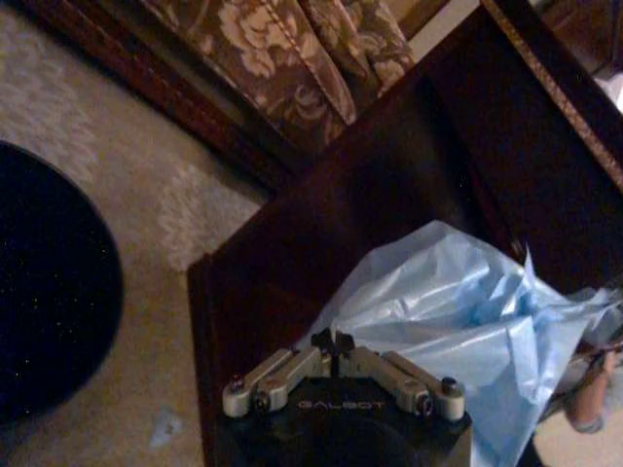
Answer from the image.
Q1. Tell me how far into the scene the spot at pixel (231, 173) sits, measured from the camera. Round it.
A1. The depth is 45 inches.

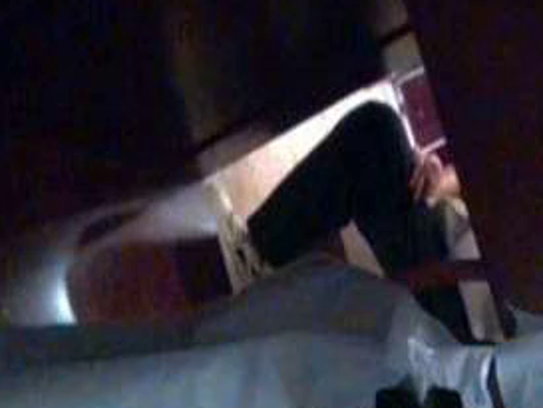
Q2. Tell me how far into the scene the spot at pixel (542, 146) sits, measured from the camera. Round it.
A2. The depth is 12 inches.

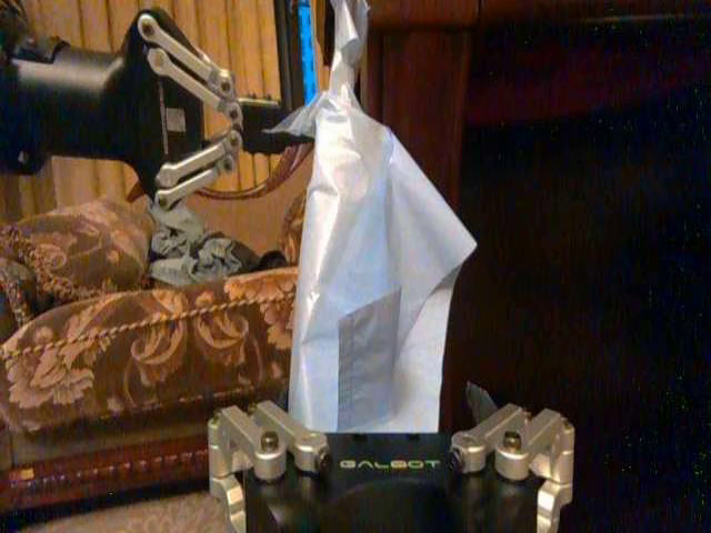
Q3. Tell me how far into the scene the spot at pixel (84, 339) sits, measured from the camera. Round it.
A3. The depth is 34 inches.

